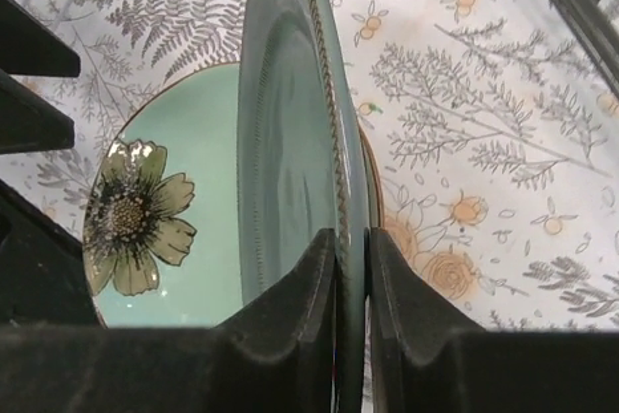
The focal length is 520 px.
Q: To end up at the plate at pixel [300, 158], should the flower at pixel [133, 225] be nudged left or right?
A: right
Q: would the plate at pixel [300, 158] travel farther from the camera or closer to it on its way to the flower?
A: farther
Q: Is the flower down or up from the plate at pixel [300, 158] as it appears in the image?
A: down
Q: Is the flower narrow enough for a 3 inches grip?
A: Yes.
